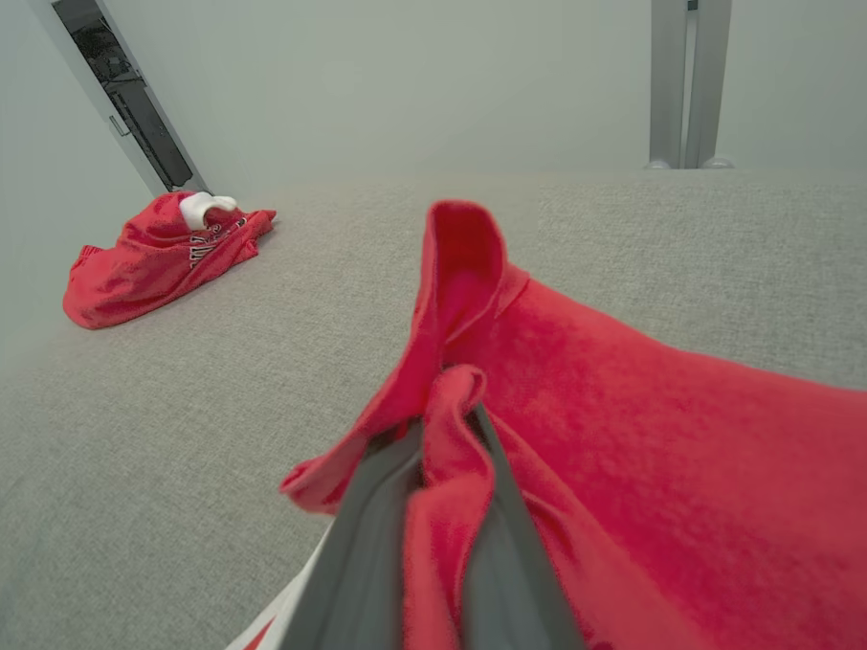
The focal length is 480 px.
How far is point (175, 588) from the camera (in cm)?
19.1
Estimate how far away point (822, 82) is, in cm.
48.2
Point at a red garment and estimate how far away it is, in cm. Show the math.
Location: (191, 235)
Edge pixels: (143, 210), (186, 292)
Size in the image = sqrt((186 - 143)^2 + (292 - 210)^2) = 93 px
Actual size ≈ 6.7 cm
Depth = focal length * actual size / size in the image = 480 * 6.7 / 93 = 34.6 cm
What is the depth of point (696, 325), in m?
0.204
